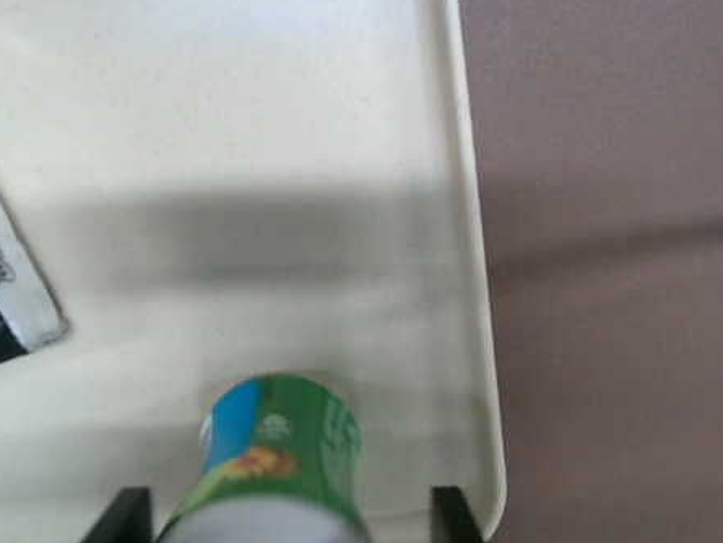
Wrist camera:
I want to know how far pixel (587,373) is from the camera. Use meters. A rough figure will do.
0.20 meters
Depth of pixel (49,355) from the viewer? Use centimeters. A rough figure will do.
20 centimeters
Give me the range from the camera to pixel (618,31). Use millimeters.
169 millimeters
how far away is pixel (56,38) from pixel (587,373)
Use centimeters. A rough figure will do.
18 centimeters
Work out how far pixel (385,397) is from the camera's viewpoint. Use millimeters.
198 millimeters
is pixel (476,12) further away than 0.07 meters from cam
yes
